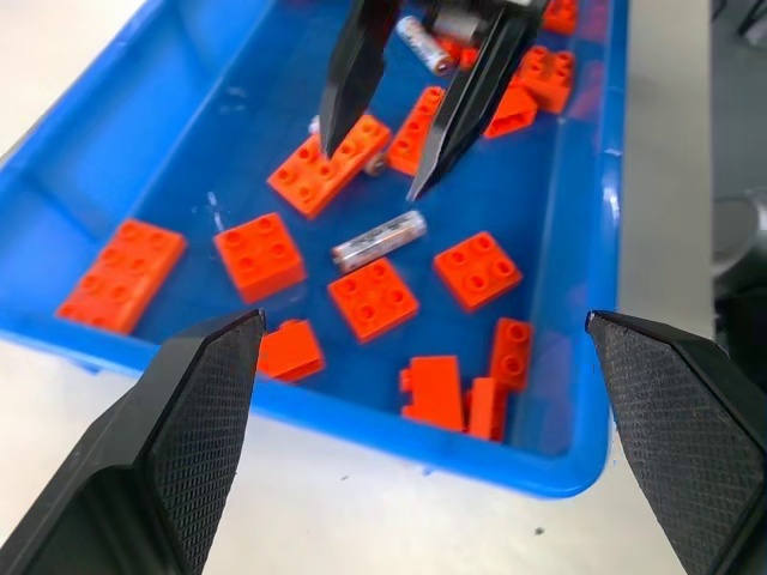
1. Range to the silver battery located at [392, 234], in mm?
It's 223 mm away.
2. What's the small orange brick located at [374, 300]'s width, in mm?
About 30 mm across.
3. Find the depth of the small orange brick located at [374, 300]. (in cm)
It's 20.9 cm away.
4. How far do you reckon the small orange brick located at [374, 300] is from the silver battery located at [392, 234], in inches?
1.4 in or so.
